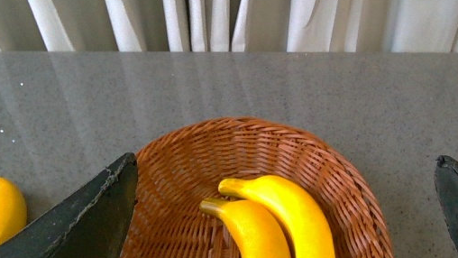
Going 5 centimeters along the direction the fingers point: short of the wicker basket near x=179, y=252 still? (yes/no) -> yes
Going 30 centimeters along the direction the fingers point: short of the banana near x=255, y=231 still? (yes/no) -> no
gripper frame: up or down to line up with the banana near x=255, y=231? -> down
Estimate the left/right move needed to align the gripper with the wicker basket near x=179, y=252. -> 7.6 centimeters left
